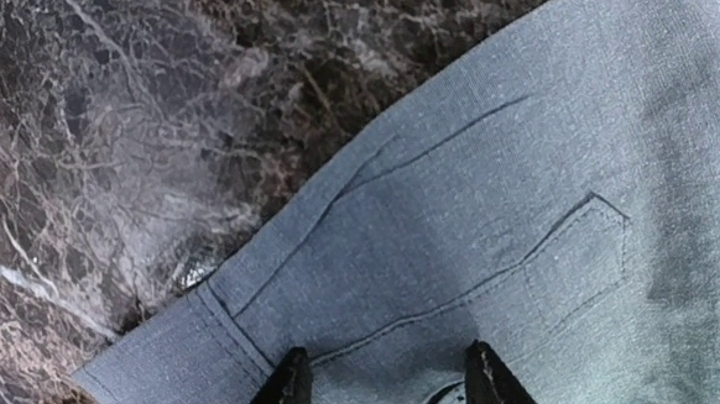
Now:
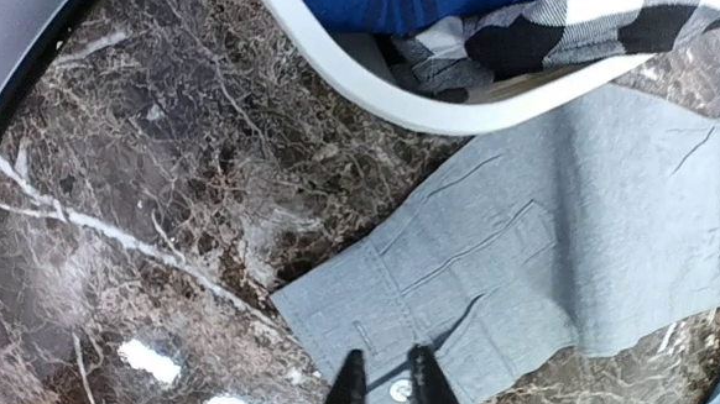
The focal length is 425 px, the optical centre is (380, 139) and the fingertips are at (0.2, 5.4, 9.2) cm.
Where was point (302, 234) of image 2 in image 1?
[221, 237]
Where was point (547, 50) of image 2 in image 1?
out of view
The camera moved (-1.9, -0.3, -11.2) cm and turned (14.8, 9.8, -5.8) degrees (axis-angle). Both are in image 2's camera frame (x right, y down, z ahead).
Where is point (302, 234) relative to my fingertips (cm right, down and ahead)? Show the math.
In image 1: (221, 237)
Lens distortion: small
Corrected for the turn = (221, 237) rotated by (-14.8, -9.8, 5.8) degrees = (92, 354)
Disparity in x = 92 - 302 = -210 px
Pixels from centre = 92 - 380 = -288 px
Depth = (focal length · move right - pixels from centre · move ahead) / disparity = (425 · (-1.9) - (-288) · (-11.2)) / (-210) = (-807.5 - 3225.6) / (-210) = -4033.1 / (-210) = 19.2 cm
Right of the camera = (x - centre x) · depth / focal length = (302 - 380) · 19.2 / 425 = -3.5 cm
Down from the camera = (y - centre y) · depth / focal length = (234 - 139) · 19.2 / 425 = 4.3 cm
From the fingertips = (right, down, depth) - fingertips = (-3.5, 4.3, 19.2) - (0.2, 5.4, 9.2) = (-3.7, -1.1, 10.0) cm
Would the fingertips close on that exact spot? no
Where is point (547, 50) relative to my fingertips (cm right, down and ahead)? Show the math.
In image 1: out of view, so can't triangulate
Depth ≈ 14.2 cm
Right of the camera ≈ 6.0 cm
Down from the camera ≈ -3.2 cm
From the fingertips = (right, down, depth) - fingertips = (6.0, -3.2, 14.2) - (0.2, 5.4, 9.2) = (5.8, -8.6, 5.0) cm
Would the fingertips close on that exact spot? no
